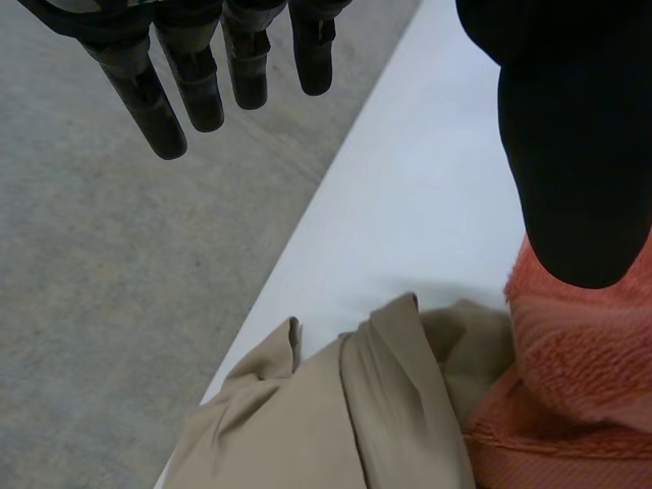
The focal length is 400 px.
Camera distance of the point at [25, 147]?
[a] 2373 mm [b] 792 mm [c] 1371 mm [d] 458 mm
[d]
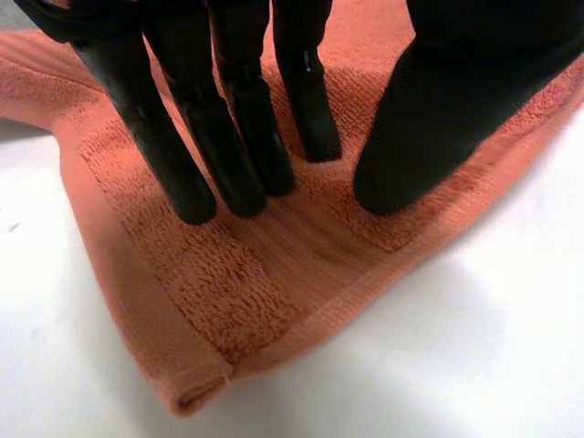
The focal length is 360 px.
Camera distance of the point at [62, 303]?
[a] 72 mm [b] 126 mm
[b]
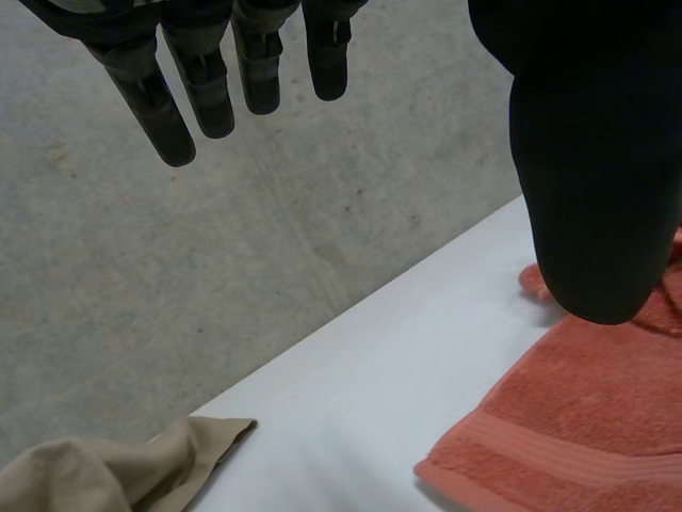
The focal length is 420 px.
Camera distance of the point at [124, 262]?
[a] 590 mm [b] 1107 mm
[a]
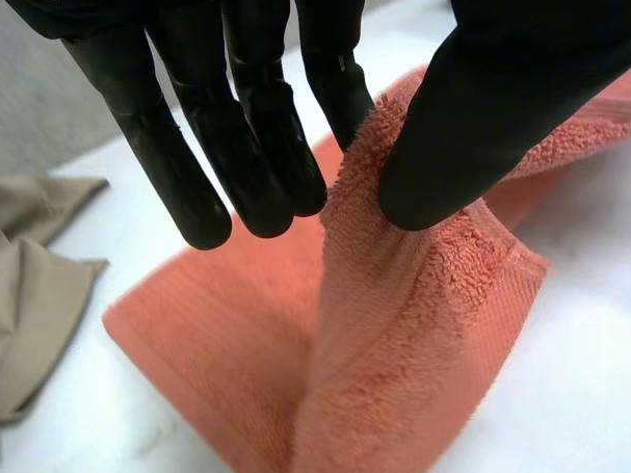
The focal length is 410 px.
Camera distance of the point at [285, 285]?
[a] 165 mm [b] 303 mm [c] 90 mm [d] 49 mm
[b]
